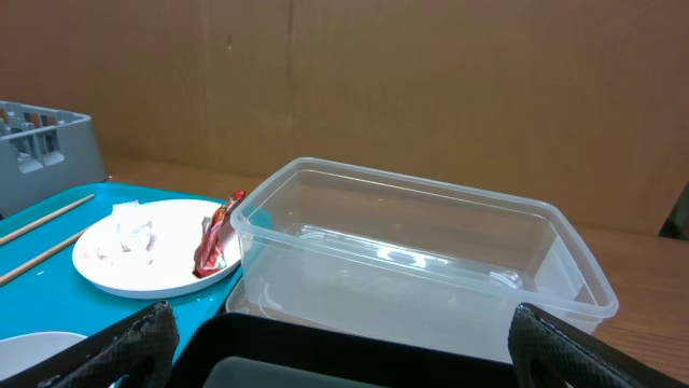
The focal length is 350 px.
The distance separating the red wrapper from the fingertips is 13.0 inches.
